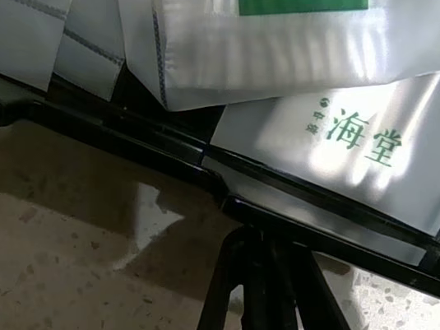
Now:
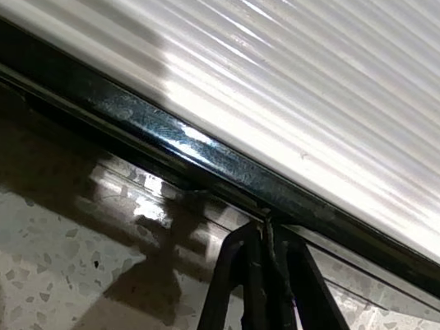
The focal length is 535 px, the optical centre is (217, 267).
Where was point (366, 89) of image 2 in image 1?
out of view
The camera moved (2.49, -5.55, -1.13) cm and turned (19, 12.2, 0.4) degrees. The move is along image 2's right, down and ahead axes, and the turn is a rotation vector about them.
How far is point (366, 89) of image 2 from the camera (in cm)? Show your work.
Same point in image 1: out of view, so can't triangulate
Depth by eye ≈ 12.4 cm
